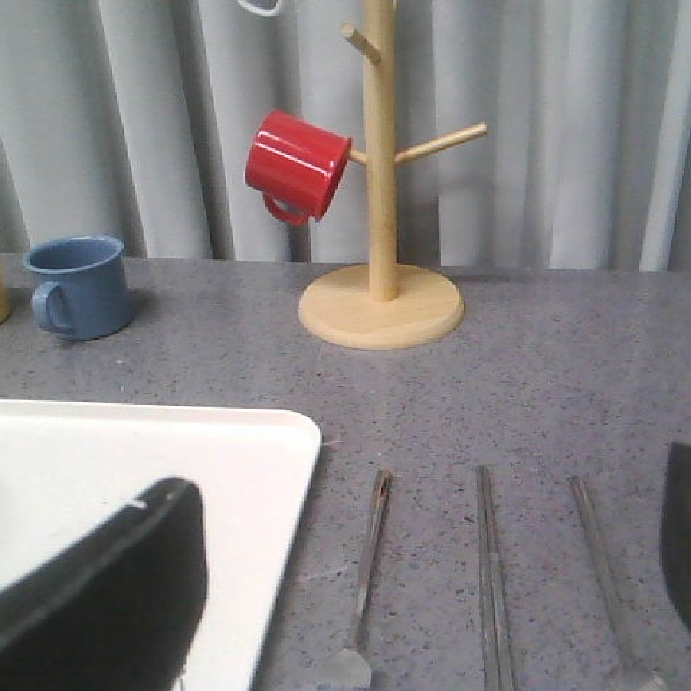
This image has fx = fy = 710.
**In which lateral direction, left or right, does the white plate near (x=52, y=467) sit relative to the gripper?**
Left

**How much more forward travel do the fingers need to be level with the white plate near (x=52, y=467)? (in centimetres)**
29.5 centimetres

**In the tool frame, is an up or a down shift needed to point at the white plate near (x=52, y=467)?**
Down

